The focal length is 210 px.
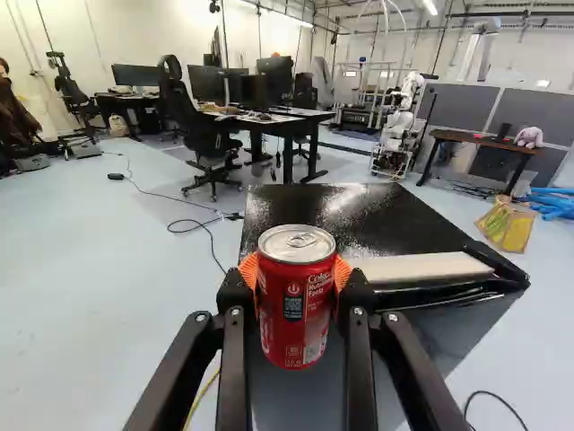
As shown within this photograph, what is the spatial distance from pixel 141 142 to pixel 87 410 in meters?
4.694

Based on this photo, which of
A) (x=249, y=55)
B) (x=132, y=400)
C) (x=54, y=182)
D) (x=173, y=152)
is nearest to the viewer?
(x=132, y=400)

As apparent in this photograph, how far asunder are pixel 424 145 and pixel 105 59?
6.066m

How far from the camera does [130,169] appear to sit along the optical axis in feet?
9.538

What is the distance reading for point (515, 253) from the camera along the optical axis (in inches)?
67.10

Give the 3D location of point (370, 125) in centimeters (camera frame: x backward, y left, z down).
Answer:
(-561.8, -196.6, -258.4)

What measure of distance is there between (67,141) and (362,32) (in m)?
7.294

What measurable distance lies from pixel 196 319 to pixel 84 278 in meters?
1.730

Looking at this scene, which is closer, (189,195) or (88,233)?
(88,233)

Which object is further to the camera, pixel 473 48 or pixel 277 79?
pixel 473 48

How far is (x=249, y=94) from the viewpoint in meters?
2.142

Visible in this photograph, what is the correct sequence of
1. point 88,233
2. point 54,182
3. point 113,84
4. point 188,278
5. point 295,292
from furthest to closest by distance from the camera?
point 113,84 → point 54,182 → point 88,233 → point 188,278 → point 295,292

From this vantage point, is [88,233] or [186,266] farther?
[88,233]

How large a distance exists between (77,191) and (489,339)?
146.10 inches

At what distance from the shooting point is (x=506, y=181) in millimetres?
2687

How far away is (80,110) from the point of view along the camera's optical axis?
4097mm

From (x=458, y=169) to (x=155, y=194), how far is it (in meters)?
3.860

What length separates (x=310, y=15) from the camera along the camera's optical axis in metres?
6.206

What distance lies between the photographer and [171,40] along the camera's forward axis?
4600 mm

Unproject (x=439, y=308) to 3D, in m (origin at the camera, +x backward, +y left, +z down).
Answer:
(-0.327, -0.220, 0.129)

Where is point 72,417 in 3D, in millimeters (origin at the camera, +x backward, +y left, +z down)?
(-741, 828, 718)

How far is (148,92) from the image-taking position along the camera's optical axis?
4.075 meters

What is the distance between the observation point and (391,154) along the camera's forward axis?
2.904 metres
